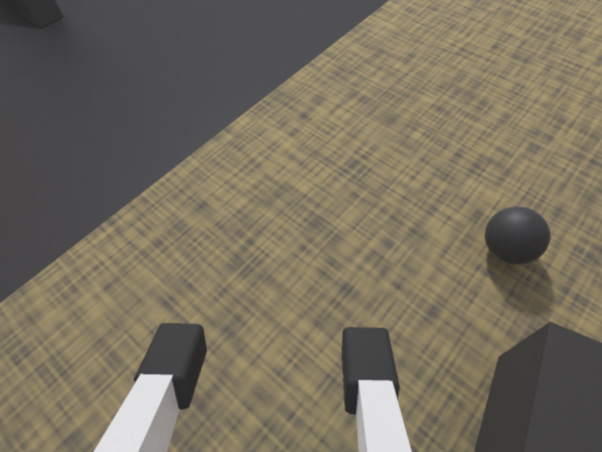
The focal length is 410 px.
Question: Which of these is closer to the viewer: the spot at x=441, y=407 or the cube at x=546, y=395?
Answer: the cube at x=546, y=395

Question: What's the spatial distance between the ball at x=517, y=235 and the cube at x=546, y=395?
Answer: ~3.4 inches

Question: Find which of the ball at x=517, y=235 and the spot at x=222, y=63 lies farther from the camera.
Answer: the spot at x=222, y=63

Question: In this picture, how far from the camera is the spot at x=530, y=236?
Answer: ~8.1 inches

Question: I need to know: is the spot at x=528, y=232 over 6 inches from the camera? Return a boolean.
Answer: true

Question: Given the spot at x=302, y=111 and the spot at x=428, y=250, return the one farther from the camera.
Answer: the spot at x=302, y=111

